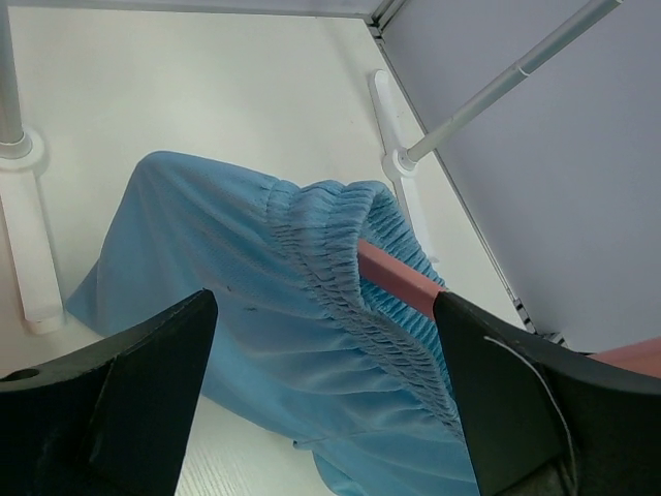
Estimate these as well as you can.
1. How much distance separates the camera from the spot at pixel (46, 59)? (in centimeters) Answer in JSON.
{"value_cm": 45.1}
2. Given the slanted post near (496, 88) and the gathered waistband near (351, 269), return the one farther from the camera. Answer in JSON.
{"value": "slanted post"}
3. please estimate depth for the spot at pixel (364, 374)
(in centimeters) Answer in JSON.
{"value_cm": 19.9}
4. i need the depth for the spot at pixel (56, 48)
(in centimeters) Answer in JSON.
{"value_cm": 46.0}
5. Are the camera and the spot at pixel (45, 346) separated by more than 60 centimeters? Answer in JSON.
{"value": false}
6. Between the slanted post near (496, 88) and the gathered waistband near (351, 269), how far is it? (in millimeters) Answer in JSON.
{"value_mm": 454}
